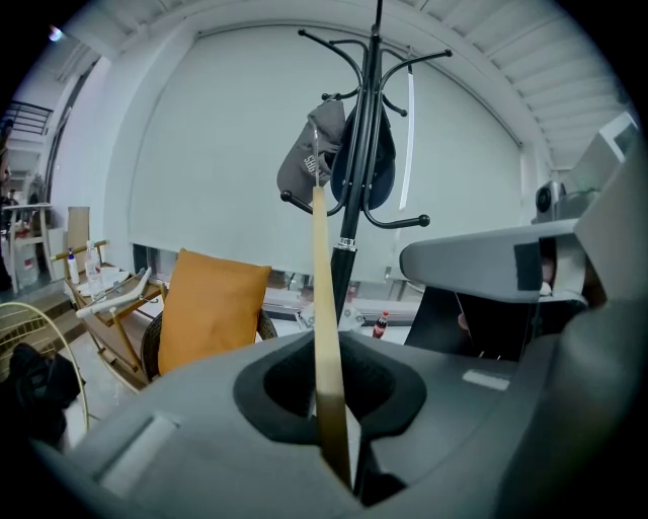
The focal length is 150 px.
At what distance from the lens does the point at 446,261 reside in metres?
0.068

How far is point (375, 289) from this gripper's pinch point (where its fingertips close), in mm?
1135

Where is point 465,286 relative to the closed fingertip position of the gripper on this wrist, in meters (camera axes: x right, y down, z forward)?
(0.061, -0.040, -0.051)

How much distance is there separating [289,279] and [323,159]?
878mm

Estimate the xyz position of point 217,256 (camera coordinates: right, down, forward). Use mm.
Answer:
(-567, -8, 711)

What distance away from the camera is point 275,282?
3.402 feet

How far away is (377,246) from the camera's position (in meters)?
0.797

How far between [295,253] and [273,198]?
0.293 m

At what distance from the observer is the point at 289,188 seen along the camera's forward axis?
350 millimetres

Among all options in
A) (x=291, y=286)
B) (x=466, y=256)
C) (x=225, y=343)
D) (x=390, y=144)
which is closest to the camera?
(x=466, y=256)

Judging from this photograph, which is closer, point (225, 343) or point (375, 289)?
point (225, 343)

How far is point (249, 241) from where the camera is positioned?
71.7 centimetres

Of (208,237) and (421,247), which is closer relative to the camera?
(421,247)

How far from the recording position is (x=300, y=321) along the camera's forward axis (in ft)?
2.896

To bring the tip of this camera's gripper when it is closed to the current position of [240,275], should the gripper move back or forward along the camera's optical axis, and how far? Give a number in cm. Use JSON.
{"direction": "forward", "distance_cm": 41.1}

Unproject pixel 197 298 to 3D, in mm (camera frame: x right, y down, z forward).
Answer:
(-446, 141, 440)

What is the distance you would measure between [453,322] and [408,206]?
627 mm

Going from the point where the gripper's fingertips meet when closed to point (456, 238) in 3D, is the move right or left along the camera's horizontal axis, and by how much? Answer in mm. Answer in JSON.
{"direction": "right", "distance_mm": 58}

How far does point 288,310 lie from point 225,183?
820mm

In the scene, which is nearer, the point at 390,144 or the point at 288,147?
the point at 390,144

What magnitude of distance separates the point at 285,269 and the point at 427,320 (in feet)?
2.411

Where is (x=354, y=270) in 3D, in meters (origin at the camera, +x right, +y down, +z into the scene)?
(0.162, 0.063, 0.808)

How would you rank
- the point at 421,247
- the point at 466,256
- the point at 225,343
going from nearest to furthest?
the point at 466,256 < the point at 421,247 < the point at 225,343

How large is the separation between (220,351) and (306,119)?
1083 millimetres

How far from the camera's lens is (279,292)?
108.0cm

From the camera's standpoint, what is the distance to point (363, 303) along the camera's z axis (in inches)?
46.12

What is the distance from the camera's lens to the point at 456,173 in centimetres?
76.6
